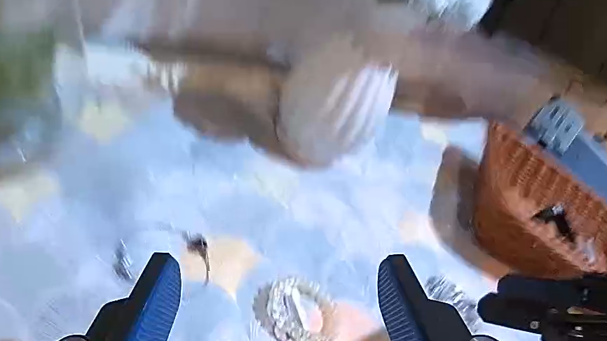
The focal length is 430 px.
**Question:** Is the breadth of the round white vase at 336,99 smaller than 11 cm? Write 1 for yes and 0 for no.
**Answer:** 1

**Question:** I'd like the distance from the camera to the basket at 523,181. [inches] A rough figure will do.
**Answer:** ~19 in

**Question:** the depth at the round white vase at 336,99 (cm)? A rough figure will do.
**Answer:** ~34 cm

